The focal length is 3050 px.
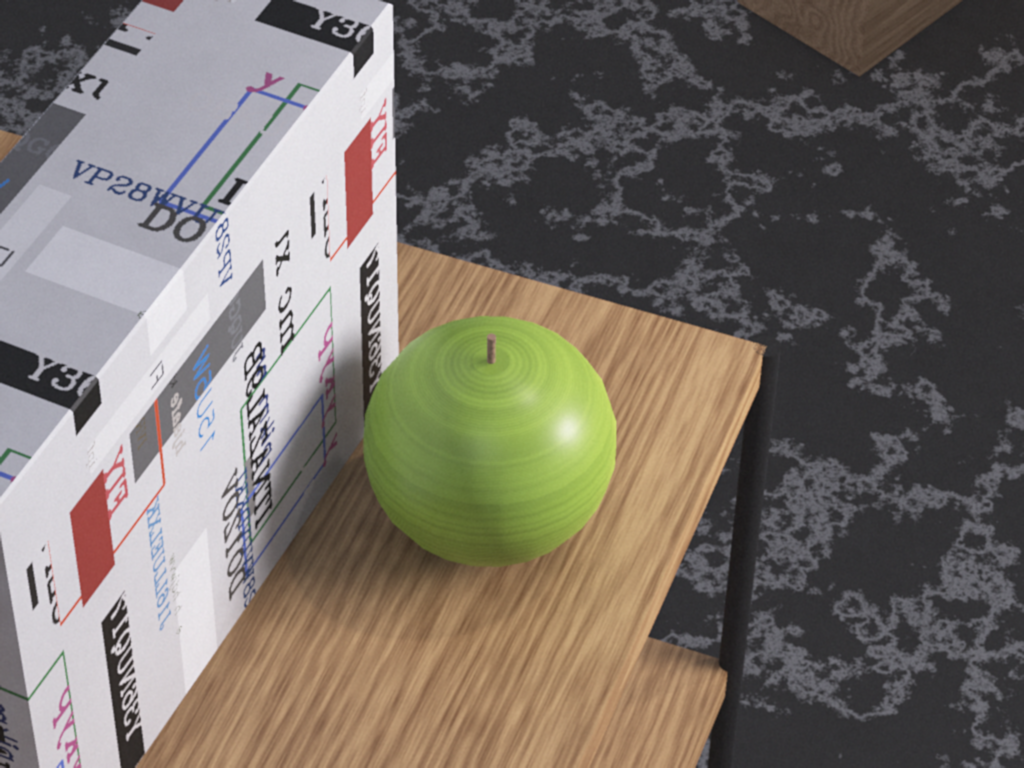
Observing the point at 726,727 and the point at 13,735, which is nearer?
the point at 13,735

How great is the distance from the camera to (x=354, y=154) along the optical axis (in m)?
0.863

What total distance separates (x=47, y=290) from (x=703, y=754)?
4.787ft

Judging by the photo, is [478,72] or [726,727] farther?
[478,72]

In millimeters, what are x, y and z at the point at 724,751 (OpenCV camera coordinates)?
(79, 137, 1137)

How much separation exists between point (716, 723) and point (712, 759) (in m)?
0.023

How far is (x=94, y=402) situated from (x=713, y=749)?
0.443 meters

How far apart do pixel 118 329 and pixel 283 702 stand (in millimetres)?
162

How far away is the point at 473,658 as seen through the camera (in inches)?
35.22

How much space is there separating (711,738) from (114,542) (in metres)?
0.394

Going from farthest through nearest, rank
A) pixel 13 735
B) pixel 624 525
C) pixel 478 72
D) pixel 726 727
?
pixel 478 72, pixel 726 727, pixel 624 525, pixel 13 735

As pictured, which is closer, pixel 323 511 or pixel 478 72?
pixel 323 511

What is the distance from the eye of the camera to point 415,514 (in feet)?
2.900

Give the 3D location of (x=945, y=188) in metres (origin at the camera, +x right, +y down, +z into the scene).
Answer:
(0.367, -0.166, 2.584)

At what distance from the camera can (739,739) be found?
219.0 cm

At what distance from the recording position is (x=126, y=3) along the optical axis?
107.49 inches

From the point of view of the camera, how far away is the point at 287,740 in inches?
34.39

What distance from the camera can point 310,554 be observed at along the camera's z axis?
0.920 meters

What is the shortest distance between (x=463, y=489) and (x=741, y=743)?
134.7cm

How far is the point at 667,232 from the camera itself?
254.2 centimetres

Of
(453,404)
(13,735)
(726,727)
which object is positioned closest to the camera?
(13,735)

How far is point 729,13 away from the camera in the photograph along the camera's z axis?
2.734m

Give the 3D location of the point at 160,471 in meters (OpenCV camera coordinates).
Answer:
(-0.093, 0.023, 0.810)
